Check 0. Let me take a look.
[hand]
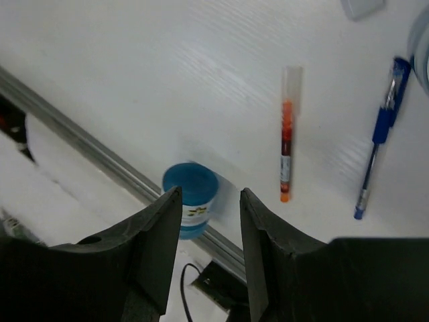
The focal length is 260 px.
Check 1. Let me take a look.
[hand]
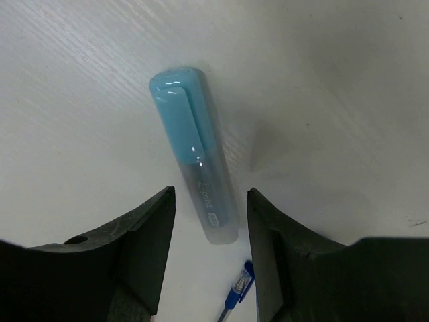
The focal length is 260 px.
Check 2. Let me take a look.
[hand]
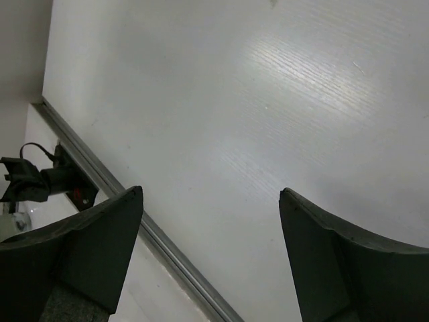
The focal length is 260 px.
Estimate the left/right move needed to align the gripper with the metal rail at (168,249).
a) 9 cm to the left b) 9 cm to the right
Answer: a)
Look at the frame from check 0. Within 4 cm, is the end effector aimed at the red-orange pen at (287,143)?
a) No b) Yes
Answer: a)
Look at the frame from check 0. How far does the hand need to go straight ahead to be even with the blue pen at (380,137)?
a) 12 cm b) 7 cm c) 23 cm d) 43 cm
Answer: b)
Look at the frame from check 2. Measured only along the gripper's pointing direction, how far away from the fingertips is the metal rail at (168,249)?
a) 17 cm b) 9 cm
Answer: b)
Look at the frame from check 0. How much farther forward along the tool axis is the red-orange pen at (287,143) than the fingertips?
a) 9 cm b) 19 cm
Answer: a)
